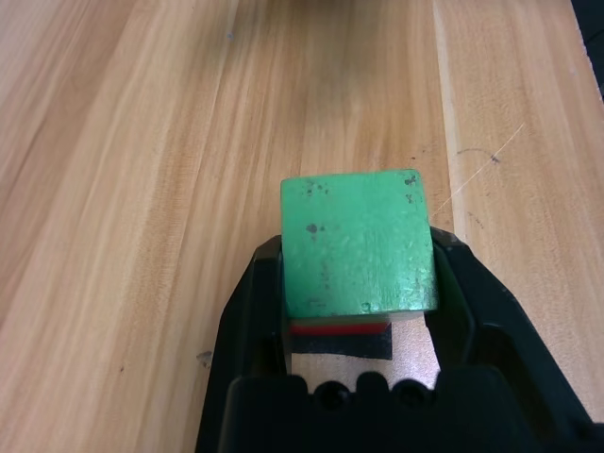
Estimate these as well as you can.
How far should the jaws open to grab the green block?
about 4.0 cm
distance from camera to the green block?
about 10.0 cm
